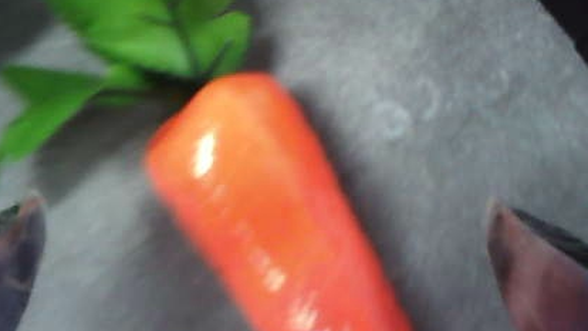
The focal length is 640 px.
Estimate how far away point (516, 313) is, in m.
0.122
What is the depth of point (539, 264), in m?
0.114
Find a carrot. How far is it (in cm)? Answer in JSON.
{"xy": [280, 250], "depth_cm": 14.4}
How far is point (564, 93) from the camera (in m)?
0.197
